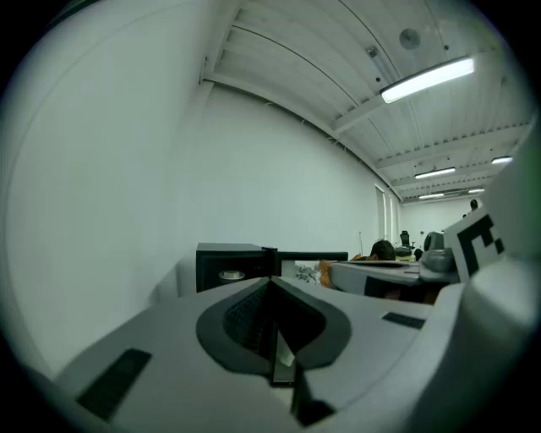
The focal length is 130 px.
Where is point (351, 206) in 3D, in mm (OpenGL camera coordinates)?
(1348, 155, -1936)

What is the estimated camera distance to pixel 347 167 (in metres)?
2.035

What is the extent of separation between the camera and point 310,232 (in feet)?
4.702

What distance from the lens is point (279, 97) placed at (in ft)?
4.012

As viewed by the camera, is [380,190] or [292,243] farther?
[380,190]

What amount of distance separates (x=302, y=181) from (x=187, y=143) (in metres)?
1.232

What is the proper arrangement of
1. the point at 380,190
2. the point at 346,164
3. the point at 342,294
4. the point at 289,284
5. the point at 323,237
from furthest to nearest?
the point at 380,190 → the point at 346,164 → the point at 323,237 → the point at 289,284 → the point at 342,294

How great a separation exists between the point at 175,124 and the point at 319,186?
168.0 cm

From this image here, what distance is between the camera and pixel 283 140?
4.541 ft

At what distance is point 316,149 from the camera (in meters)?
1.663

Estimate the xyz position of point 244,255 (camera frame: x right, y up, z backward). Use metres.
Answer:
(-0.122, -0.187, -0.576)

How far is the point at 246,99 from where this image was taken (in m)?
1.199

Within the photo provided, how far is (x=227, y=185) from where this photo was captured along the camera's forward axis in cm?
103.6

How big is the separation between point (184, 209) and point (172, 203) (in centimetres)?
10.6

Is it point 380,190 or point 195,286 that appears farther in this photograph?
point 380,190

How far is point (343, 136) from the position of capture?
180.7 centimetres

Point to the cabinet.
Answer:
[232, 265]

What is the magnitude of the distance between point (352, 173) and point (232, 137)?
212.8cm
